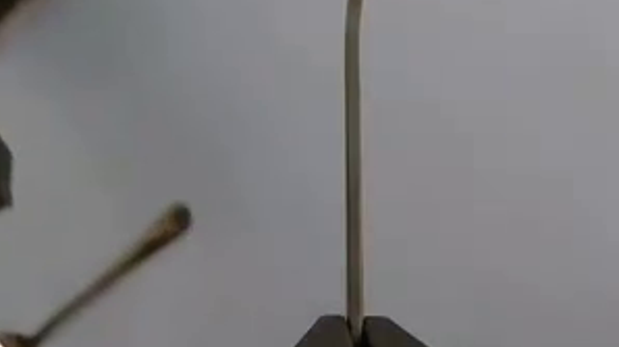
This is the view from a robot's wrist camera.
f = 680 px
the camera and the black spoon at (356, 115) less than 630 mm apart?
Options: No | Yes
Yes
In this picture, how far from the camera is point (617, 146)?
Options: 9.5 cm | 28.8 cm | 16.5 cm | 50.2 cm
28.8 cm
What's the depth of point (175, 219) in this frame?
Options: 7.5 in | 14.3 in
14.3 in
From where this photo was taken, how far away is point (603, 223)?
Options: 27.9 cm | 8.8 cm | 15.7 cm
27.9 cm
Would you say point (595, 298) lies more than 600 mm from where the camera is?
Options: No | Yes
No
